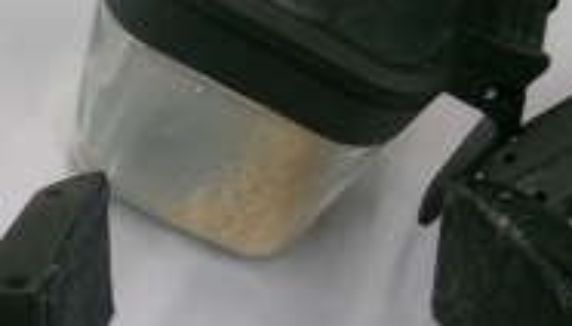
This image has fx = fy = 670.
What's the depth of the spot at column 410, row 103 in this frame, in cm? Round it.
Approximately 13cm.
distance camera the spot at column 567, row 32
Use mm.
Approximately 310mm.
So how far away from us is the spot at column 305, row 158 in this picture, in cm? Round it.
Approximately 15cm.
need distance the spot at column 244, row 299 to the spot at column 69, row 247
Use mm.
Approximately 113mm.
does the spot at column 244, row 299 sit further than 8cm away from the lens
Yes.
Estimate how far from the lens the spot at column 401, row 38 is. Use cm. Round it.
Approximately 14cm.
